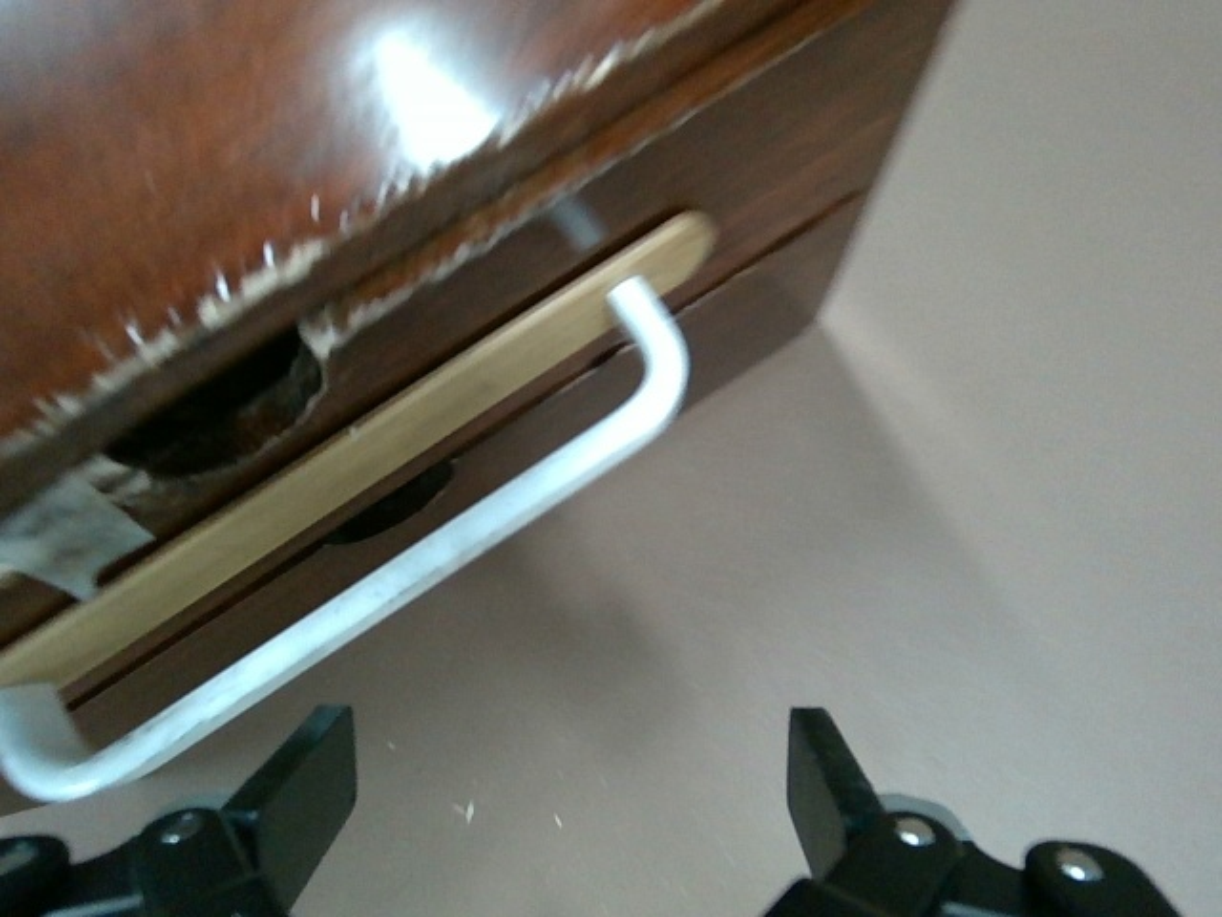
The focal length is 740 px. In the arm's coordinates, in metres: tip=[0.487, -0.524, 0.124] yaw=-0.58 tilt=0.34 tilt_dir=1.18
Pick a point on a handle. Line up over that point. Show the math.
Handle: pixel (48, 763)
Going straight down, the gripper lands at: (616, 704)
Offset right in the image: about -0.108 m
Offset up in the image: about -0.001 m
Image right, in the arm's axes = (cos(yaw), sin(yaw)) = (cos(-0.58), sin(-0.58)) = (0.836, -0.548)
Image up, in the arm's axes = (-sin(yaw), cos(yaw)) = (0.548, 0.836)
Move = offset right * image right + offset up * image up = -0.108 * (0.836, -0.548) + (-0.001) * (0.548, 0.836) = (-0.091, 0.058) m
New position = tip + move = (0.487, -0.524) + (-0.091, 0.058) = (0.396, -0.466) m
Length of the move = sqrt((-0.091)^2 + 0.058^2) = 0.108 m
Lined up before moving (within 0.02 m)? 0.108 >= 0.02, so no
